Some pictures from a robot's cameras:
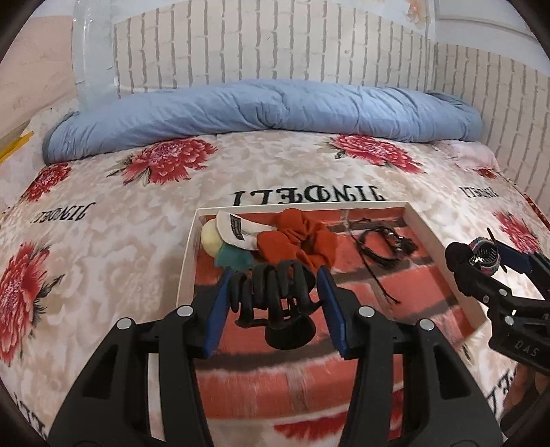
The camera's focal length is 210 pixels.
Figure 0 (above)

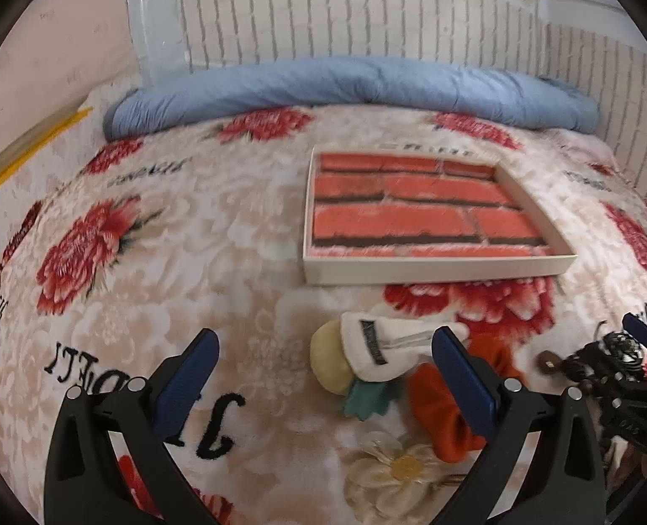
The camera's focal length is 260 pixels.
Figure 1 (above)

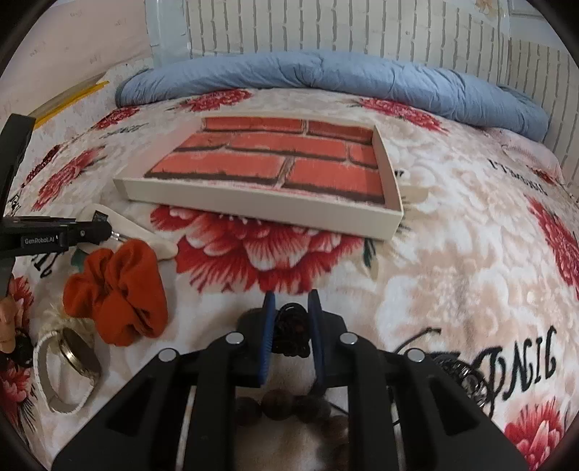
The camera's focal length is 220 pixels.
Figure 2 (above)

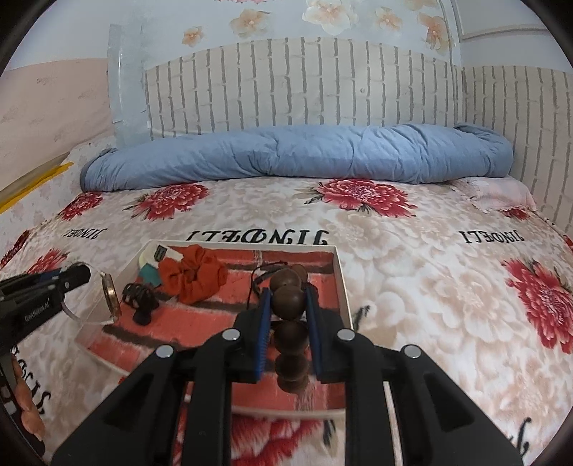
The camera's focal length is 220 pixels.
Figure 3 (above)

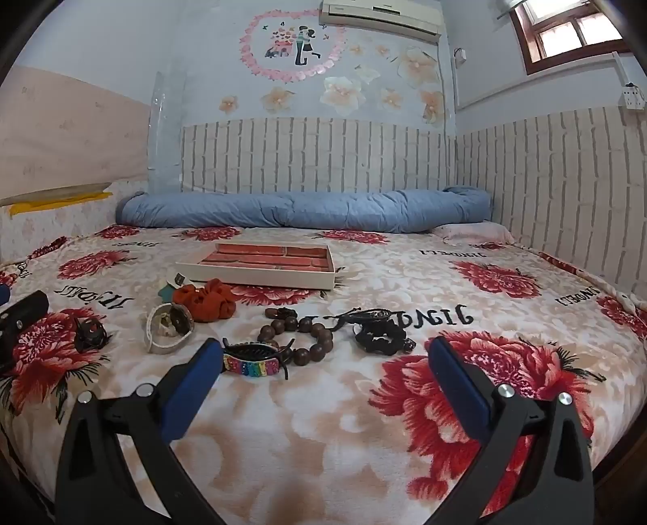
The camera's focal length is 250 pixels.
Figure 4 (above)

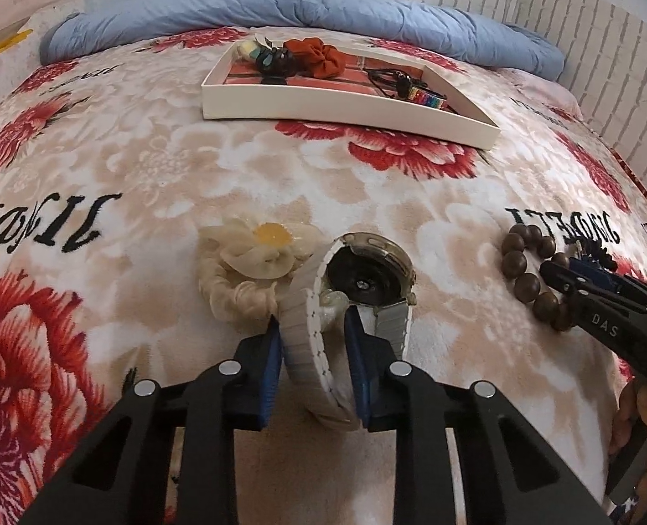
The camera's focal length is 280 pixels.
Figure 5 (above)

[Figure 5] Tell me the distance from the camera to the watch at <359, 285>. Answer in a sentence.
The watch at <359, 285> sits 12.9 cm from the camera.
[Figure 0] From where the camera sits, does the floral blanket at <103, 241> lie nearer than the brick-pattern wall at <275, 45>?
Yes.
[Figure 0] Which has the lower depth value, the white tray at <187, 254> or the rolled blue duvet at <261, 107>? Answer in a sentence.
The white tray at <187, 254> and the rolled blue duvet at <261, 107> differ in depth, and the closer of them is the white tray.
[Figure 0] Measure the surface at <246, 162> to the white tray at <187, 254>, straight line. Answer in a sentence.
The distance from the surface at <246, 162> to the white tray at <187, 254> is 28.6 cm.
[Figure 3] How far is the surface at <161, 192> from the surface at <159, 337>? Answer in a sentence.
The distance from the surface at <161, 192> to the surface at <159, 337> is 59.1 cm.
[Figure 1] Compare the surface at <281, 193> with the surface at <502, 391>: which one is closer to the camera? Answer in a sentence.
Of the surface at <281, 193> and the surface at <502, 391>, the camera is closer to the surface at <502, 391>.
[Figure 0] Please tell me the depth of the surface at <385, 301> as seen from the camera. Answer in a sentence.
The surface at <385, 301> lies at roughly 20.3 cm from the camera.
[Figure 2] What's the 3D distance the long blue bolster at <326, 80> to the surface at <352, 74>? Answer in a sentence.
Going straight from the long blue bolster at <326, 80> to the surface at <352, 74> covers 9.3 cm.
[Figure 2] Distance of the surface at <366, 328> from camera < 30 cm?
Yes.
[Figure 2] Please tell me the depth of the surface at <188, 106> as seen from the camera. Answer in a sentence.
The depth of the surface at <188, 106> is 55.6 cm.
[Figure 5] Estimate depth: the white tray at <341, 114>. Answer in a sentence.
By my estimate, the white tray at <341, 114> is 23.9 cm from the camera.
